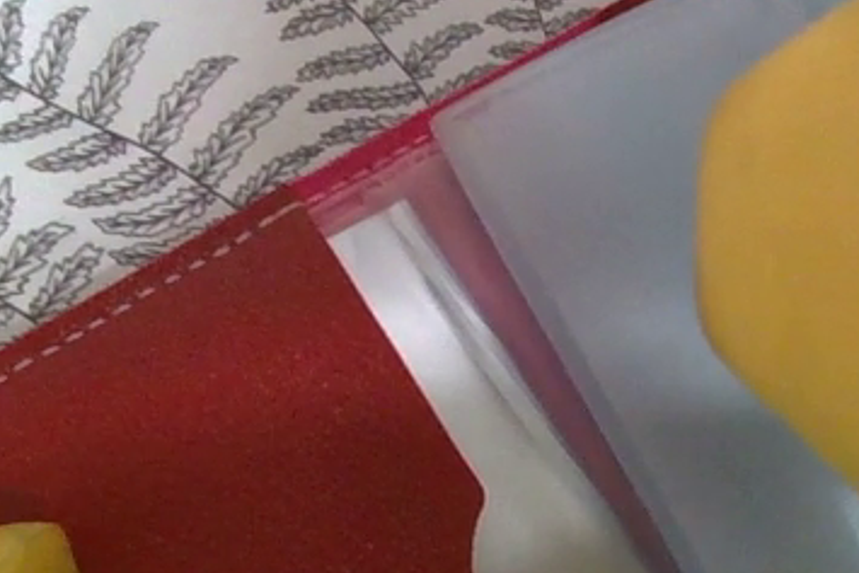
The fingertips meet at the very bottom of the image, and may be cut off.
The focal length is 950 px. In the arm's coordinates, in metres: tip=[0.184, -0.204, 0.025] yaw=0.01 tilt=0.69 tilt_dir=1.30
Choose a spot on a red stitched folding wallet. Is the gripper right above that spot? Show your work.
Red stitched folding wallet: pixel (264, 494)
Spot straight below the gripper: (458, 550)
Offset right in the picture: about -0.021 m
Offset up in the picture: about 0.006 m
Picture right, in the arm's axes = (cos(yaw), sin(yaw)) = (cos(0.01), sin(0.01)) = (1.000, 0.010)
Picture up, in the arm's axes = (-sin(yaw), cos(yaw)) = (-0.010, 1.000)
Move = offset right * picture right + offset up * picture up = -0.021 * (1.000, 0.010) + 0.006 * (-0.010, 1.000) = (-0.021, 0.006) m
New position = tip + move = (0.184, -0.204) + (-0.021, 0.006) = (0.163, -0.198) m
Length of the move = sqrt((-0.021)^2 + 0.006^2) = 0.022 m
Lined up (within 0.02 m)? 0.022 >= 0.02, so no
